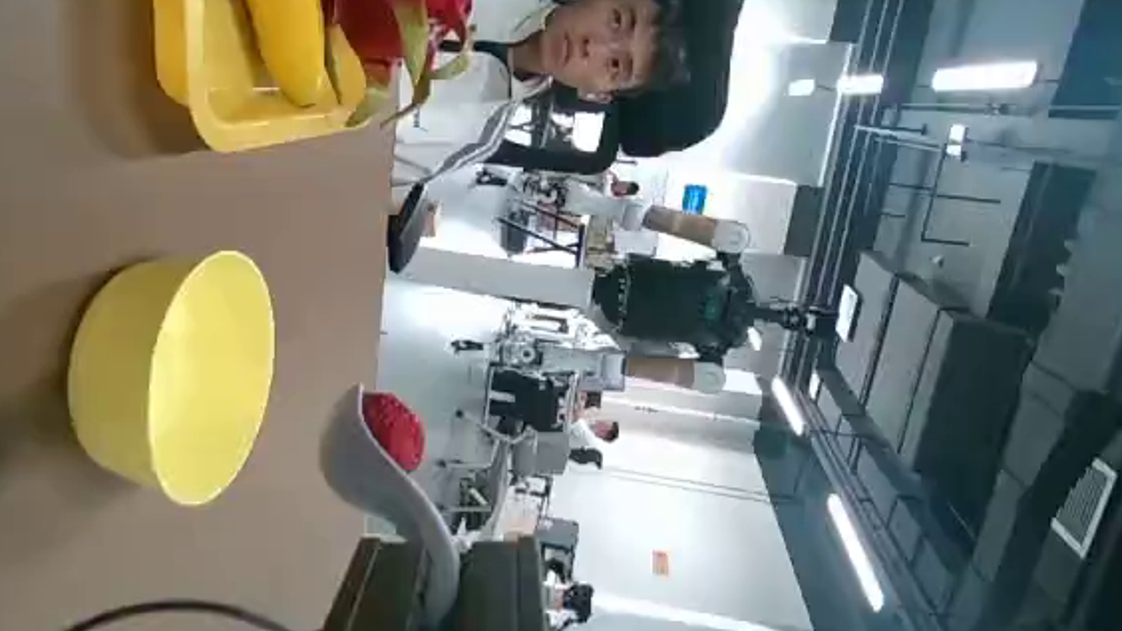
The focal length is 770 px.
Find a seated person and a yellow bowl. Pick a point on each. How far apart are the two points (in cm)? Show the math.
Seated person: pixel (595, 30), depth ~ 117.4 cm
Yellow bowl: pixel (172, 373), depth ~ 38.6 cm
Difference across the image ~ 57.7 cm
Depth difference = 117.4 - 38.6 = 78.8 cm
Distance = sqrt(difference across the image**2 + depth difference**2) = sqrt(57.7**2 + 78.8**2) = 97.7 cm
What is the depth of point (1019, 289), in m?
4.916
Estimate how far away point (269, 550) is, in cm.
57.4
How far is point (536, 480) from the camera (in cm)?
609.4
